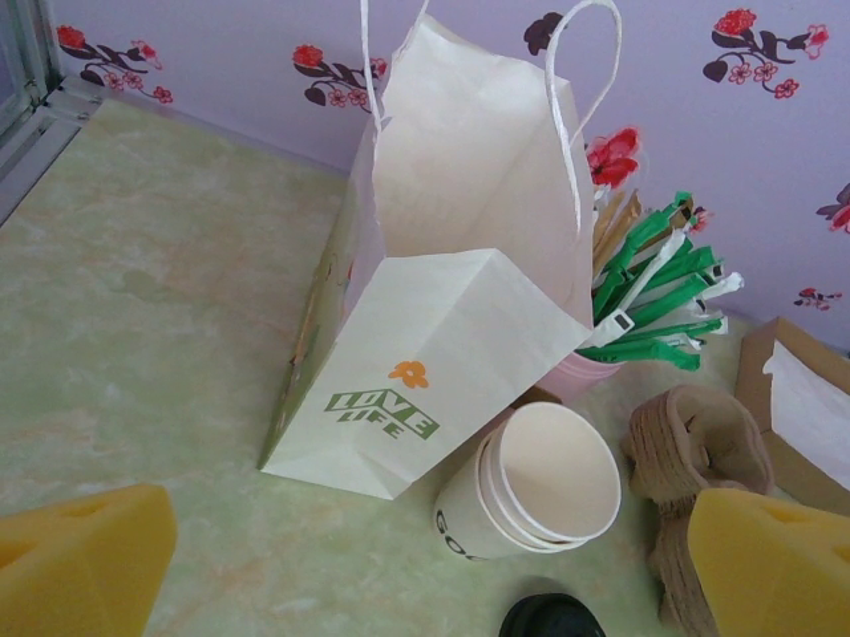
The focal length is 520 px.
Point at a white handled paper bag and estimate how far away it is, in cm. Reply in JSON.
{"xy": [449, 297], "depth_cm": 24.3}
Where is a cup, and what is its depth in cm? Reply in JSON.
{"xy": [555, 477], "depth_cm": 38.2}
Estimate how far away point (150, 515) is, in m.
0.088
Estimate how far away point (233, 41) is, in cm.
52.1
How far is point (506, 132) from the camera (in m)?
0.368
